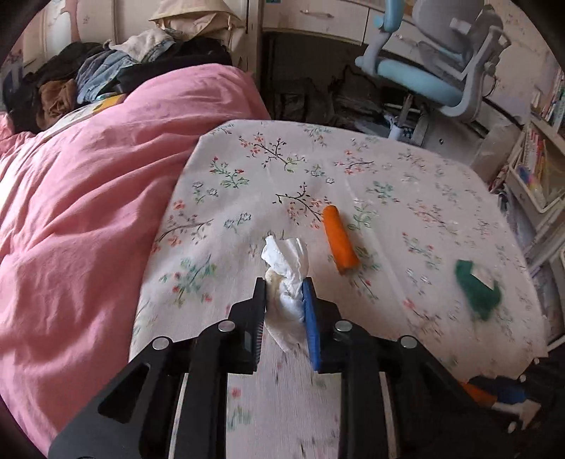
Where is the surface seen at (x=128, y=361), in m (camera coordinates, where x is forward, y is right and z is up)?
(0.097, -0.100, -0.086)

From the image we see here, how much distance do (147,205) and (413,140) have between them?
4.085 ft

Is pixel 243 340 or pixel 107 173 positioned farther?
pixel 107 173

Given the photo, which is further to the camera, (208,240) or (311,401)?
(208,240)

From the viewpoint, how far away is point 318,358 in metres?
0.066

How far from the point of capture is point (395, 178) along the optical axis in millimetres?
241

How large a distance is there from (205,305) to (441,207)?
280 millimetres

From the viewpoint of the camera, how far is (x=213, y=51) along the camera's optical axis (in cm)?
47.6

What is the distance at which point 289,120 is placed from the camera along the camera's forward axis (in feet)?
3.542

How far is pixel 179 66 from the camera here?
0.383 m

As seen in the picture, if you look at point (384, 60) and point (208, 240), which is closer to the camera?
point (208, 240)

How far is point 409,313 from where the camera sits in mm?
140

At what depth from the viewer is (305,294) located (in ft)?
0.345

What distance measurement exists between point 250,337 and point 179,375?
33 mm

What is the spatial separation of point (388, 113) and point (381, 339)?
1376 mm

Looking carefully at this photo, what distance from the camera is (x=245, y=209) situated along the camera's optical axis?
18.4 cm

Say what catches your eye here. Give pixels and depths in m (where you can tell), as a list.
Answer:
- pink duvet (88, 212)
- crumpled white tissue (288, 272): 0.117 m
- floral bed sheet (283, 170): 0.223 m
- white label (483, 276)

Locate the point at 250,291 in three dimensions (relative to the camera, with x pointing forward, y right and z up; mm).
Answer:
(143, -21, -42)
